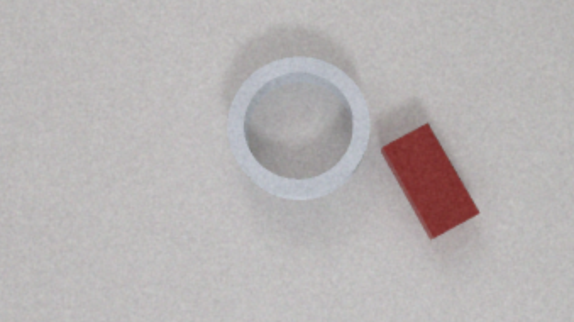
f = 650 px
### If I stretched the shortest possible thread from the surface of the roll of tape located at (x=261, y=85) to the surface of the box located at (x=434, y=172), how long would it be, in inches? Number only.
0.4

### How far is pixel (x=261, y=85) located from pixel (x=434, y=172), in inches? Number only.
5.3

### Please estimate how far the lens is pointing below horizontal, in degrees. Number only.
79

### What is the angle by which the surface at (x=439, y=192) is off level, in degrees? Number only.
0

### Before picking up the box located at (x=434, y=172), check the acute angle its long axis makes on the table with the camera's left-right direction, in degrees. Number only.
63

